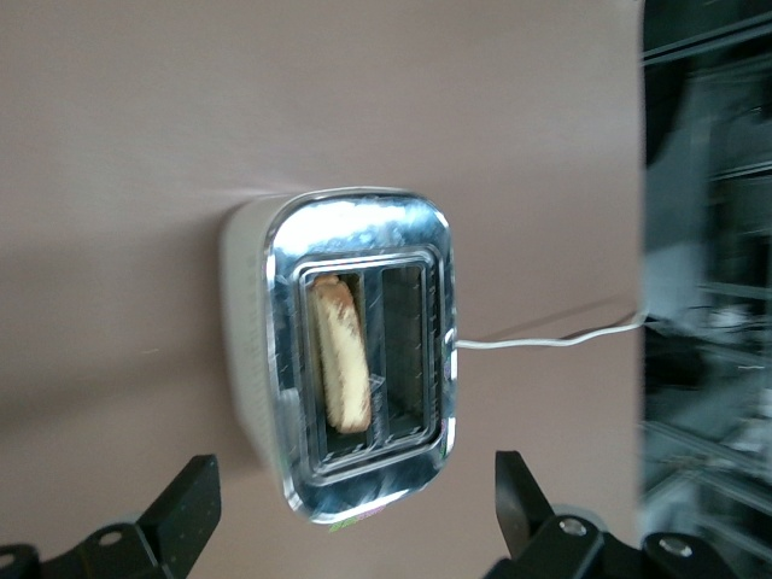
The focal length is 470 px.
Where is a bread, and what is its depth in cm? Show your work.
Pixel: (340, 368)
Edges: (329, 275), (353, 432)
Size in the image = sqrt((353 - 329)**2 + (432 - 275)**2) = 159 px
Actual size ~ 11.3 cm
Distance = focal length * actual size / size in the image = 470 * 11.3 / 159 = 33.4 cm
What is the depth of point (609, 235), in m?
0.72
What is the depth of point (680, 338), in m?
1.47
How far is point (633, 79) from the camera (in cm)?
69.5
